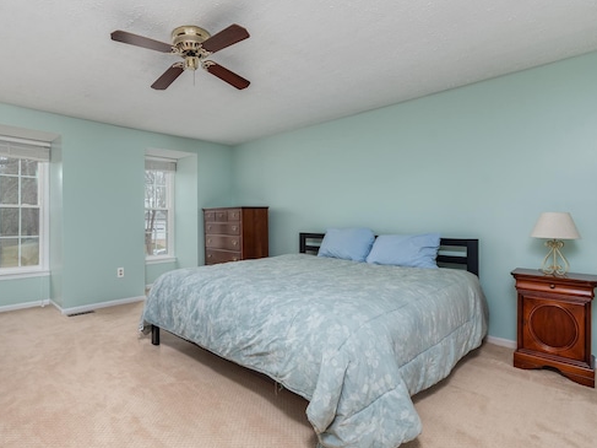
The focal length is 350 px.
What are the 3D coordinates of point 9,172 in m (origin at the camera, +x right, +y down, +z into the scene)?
(-3.66, -0.65, 3.97)

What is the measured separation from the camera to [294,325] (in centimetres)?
187

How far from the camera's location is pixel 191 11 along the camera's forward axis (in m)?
2.01

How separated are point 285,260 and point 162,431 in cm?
209

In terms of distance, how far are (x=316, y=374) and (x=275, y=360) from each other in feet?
0.99

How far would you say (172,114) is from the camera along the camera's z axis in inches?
157

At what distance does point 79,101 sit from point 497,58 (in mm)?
3896

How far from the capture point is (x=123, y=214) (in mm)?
4433

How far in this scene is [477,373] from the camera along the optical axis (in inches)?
107

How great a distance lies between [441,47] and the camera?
2677mm

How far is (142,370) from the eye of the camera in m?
2.53

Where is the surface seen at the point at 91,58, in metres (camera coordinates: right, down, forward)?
(-1.61, -1.28, 2.51)

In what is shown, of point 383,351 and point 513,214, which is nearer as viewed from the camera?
point 383,351

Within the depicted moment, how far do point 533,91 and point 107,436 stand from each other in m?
4.01

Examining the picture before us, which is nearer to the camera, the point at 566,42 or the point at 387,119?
the point at 566,42

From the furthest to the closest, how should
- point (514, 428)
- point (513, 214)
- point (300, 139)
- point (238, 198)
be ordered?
point (238, 198) → point (300, 139) → point (513, 214) → point (514, 428)

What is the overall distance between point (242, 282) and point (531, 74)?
300 cm

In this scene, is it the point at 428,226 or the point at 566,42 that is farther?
the point at 428,226

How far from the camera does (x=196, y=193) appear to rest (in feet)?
17.4

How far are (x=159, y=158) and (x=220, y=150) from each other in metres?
0.99

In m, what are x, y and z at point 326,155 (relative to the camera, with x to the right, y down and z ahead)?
(0.34, -0.90, 4.59)

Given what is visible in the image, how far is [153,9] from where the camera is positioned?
1974 mm

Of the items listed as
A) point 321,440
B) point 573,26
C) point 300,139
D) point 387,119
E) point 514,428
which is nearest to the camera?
point 321,440
